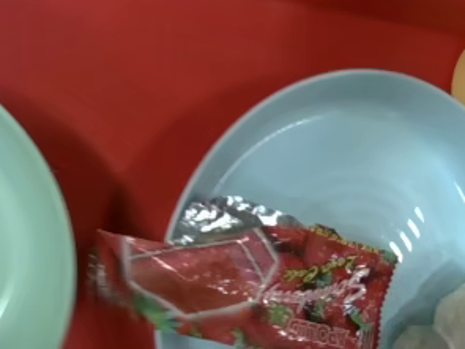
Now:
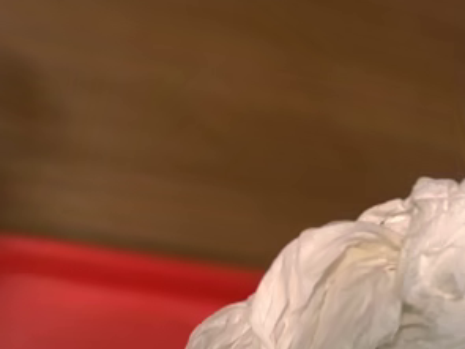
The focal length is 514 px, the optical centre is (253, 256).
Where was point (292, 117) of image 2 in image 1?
out of view
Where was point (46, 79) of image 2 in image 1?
out of view
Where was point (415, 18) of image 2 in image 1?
out of view
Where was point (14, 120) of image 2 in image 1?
out of view
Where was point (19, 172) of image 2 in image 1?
out of view
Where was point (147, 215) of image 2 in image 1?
out of view
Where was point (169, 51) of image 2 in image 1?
out of view
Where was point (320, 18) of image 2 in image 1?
out of view
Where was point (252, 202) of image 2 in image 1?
out of view
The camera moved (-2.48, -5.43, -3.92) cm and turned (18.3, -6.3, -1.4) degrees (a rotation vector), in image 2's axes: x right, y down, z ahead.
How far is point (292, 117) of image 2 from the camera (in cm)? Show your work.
Match in image 1: out of view, so can't triangulate
Depth ≈ 27.9 cm
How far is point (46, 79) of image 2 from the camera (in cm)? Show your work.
Match in image 1: out of view, so can't triangulate
Depth ≈ 24.6 cm
